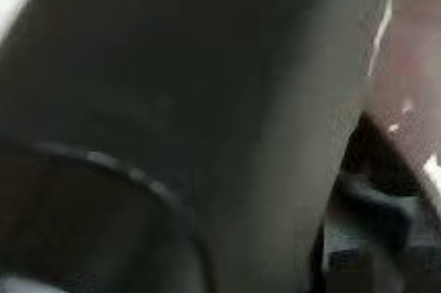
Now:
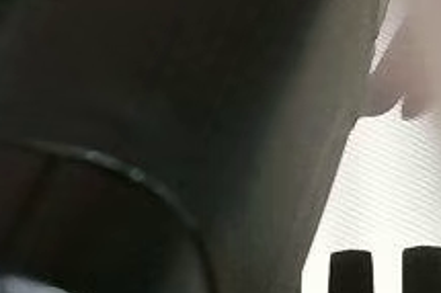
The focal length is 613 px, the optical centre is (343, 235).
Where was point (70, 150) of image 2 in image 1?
on the gripper
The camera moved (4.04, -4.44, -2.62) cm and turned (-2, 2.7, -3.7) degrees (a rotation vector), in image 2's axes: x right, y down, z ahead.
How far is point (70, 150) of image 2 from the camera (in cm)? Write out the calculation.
Match in image 1: it moves with the camera, so can't triangulate
Estimated depth ≈ 5.4 cm
